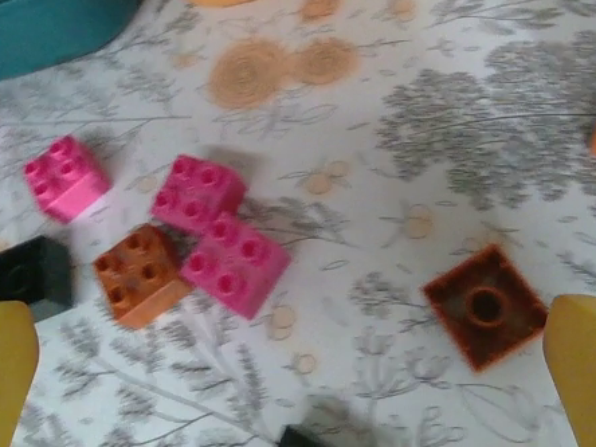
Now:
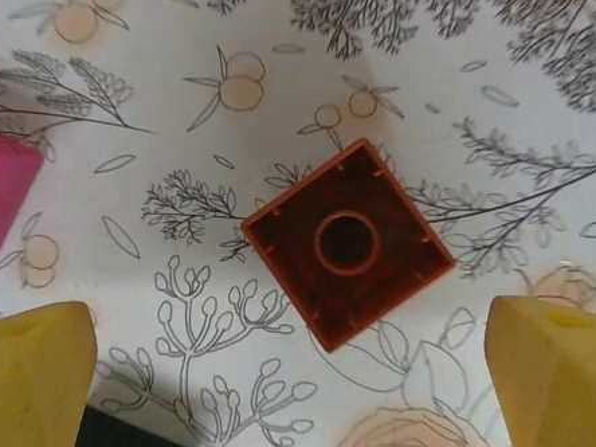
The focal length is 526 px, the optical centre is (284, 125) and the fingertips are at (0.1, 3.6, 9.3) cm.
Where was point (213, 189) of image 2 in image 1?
[396, 285]
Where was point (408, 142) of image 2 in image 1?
[526, 264]
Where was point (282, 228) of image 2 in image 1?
[445, 294]
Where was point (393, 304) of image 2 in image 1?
[515, 345]
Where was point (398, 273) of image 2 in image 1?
[517, 328]
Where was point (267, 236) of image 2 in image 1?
[436, 298]
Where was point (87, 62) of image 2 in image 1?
[323, 205]
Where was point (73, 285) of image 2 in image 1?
[301, 340]
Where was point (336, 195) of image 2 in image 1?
[478, 277]
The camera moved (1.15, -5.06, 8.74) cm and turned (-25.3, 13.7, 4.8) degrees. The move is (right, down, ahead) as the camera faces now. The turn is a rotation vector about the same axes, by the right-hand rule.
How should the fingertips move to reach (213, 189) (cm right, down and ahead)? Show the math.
Match in image 1: (396, 285)
Lens distortion: small
Without the rotation = (396, 285) rotated by (25.3, -13.7, -4.8) degrees = (268, 42)
Shift in y = 42 − 189 = -147 px
Pixels from centre = 42 − 125 = -83 px
Depth = (focal length × move down − pixels from centre × move ahead) ÷ shift = (526 × (-5.06) − (-83) × 8.74) ÷ (-147) = (-2661.56 − (-725.42)) ÷ (-147) = -1936.14 ÷ (-147) = 13.2 cm
Right of the camera = (x − centre x) × depth ÷ focal length = (213 − 284) × 13.2 ÷ 526 = -1.8 cm
Down from the camera = (y − centre y) × depth ÷ focal length = (189 − 125) × 13.2 ÷ 526 = 1.6 cm
From the fingertips = (right, down, depth) − fingertips = (-1.8, 1.6, 13.2) − (0.1, 3.6, 9.3) = (-1.9, -2.0, 3.9) cm
Between the fingers? no
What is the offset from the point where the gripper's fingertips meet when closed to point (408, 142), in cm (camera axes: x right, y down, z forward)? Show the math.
Match in image 1: (526, 264)
Lens distortion: small
Without the rotation = (526, 264) rotated by (25.3, -13.7, -4.8) degrees = (384, 11)
Shift in y = 11 − 142 = -131 px
Pixels from centre = 11 − 125 = -114 px
Depth = (focal length × move down − pixels from centre × move ahead) ÷ shift = (526 × (-5.06) − (-114) × 8.74) ÷ (-131) = (-2661.56 − (-996.36)) ÷ (-131) = -1665.2 ÷ (-131) = 12.7 cm
Right of the camera = (x − centre x) × depth ÷ focal length = (408 − 284) × 12.7 ÷ 526 = 3.0 cm
Down from the camera = (y − centre y) × depth ÷ focal length = (142 − 125) × 12.7 ÷ 526 = 0.4 cm
From the fingertips = (right, down, depth) − fingertips = (3.0, 0.4, 12.7) − (0.1, 3.6, 9.3) = (2.9, -3.2, 3.4) cm
Between the fingers? no
